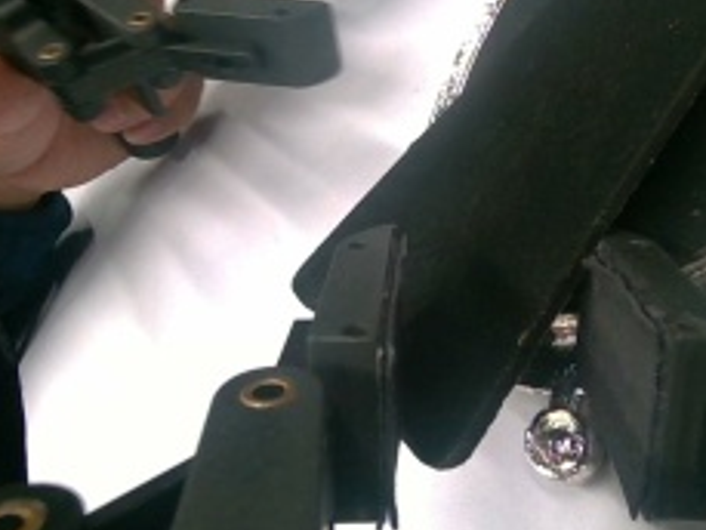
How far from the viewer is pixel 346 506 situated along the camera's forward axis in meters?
0.077

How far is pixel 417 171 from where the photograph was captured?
0.459ft

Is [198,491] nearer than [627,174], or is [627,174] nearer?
[198,491]

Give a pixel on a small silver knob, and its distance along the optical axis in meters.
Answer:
(562,439), 0.093 meters

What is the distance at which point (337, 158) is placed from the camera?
20.2 cm

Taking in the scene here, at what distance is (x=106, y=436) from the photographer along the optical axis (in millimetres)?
230

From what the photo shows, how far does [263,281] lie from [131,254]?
10.2 centimetres

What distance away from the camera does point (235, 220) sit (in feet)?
0.759

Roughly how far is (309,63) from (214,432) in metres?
0.127

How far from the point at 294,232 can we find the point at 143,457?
80 mm

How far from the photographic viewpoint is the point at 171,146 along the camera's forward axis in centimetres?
28.3

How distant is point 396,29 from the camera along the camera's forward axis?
0.686 feet

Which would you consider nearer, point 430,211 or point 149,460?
point 430,211

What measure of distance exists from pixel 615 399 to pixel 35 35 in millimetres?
172

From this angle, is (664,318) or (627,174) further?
(627,174)

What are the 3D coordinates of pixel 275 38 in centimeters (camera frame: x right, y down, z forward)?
(-1.9, -5.7, 16.9)

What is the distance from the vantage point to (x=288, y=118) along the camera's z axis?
0.235 metres

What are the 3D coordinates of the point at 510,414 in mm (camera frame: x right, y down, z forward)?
(27, 25, 111)
